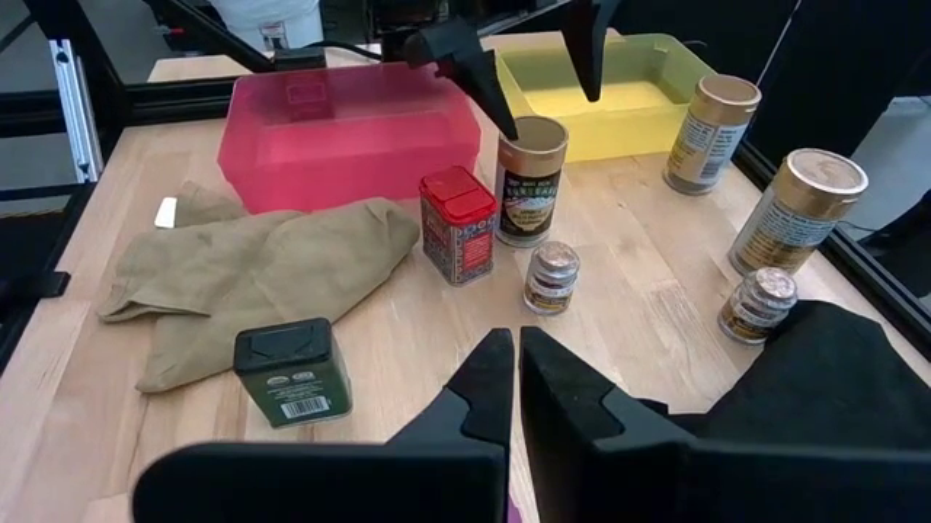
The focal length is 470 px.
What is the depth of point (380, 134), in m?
0.58
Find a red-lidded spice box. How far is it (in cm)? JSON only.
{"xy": [457, 201], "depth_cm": 38.1}
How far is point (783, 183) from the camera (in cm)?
38.1
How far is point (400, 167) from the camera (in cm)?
46.8
